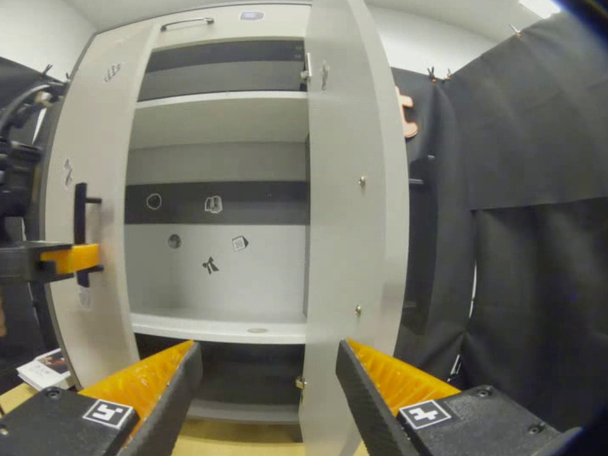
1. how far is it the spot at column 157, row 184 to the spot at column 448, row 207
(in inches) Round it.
approx. 41 in
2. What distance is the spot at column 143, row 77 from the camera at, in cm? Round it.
approx. 48 cm
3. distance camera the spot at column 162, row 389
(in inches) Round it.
approx. 3 in
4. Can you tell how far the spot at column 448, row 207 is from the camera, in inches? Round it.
approx. 39 in
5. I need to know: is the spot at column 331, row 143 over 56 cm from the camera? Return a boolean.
false
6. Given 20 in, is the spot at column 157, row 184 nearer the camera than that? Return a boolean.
false
